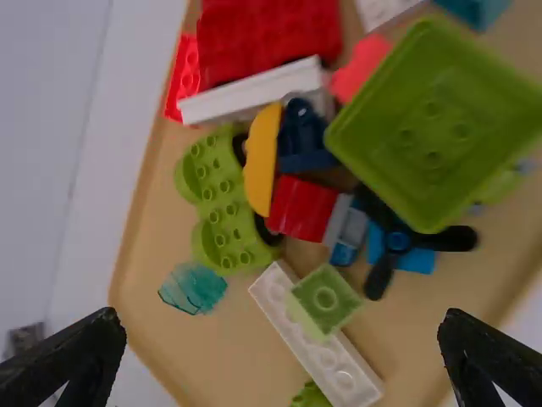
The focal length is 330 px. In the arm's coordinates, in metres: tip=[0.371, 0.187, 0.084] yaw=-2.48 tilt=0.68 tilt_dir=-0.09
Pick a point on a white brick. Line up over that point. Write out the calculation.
White brick: at (349, 378)
Spot straight below the gripper: (366, 272)
Gap right in the picture ≈ -0.015 m
Gap up in the picture ≈ -0.066 m
Picture right, in the arm's axes = (cos(yaw), sin(yaw)) = (cos(-2.48), sin(-2.48)) = (-0.789, -0.614)
Picture up, in the arm's axes = (-sin(yaw), cos(yaw)) = (0.614, -0.789)
Move = gap right × picture right + gap up × picture up = -0.015 × (-0.789, -0.614) + (-0.066) × (0.614, -0.789) = (-0.029, 0.061) m
New position = tip + move = (0.371, 0.187) + (-0.029, 0.061) = (0.342, 0.248) m
Distance to move = √((-0.029)² + 0.061²) = 0.068 m
Lined up already (within 0.02 m)? 0.068 ≥ 0.02, so no
